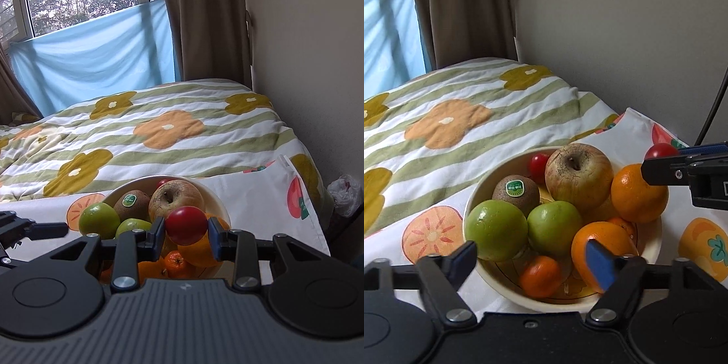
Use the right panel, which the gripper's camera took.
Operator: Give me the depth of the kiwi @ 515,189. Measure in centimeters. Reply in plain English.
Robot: The kiwi @ 515,189 lies at roughly 24 cm from the camera.
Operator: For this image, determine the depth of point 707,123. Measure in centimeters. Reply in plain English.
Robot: Point 707,123 lies at roughly 50 cm from the camera.
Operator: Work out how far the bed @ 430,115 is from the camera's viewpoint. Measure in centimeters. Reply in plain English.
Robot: The bed @ 430,115 lies at roughly 76 cm from the camera.
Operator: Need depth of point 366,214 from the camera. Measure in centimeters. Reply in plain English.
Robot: In camera coordinates, point 366,214 has a depth of 47 cm.
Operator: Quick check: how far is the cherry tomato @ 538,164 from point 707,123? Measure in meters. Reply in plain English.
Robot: The 3D distance between the cherry tomato @ 538,164 and point 707,123 comes to 0.49 m.
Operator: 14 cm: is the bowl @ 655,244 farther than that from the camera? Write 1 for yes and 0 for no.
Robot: 1
